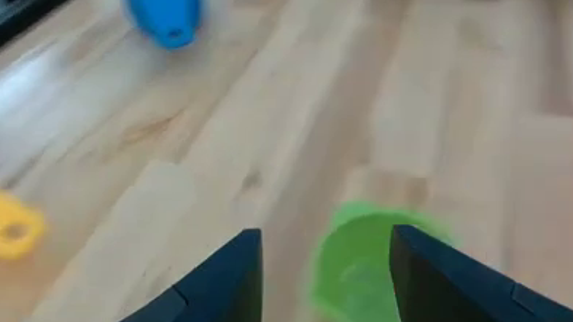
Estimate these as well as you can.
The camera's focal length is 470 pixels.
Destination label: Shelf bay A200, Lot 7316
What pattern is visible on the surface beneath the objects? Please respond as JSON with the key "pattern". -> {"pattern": "wood grain in light planks"}
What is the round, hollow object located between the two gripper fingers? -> A small cup
Looking at this photo, what's the depth of the green cup seen at (x=362, y=280)? I need it in cm. -> 23.1 cm
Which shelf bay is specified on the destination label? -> A200
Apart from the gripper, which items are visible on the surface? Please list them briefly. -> Green cup, blue object, yellow object with a hole
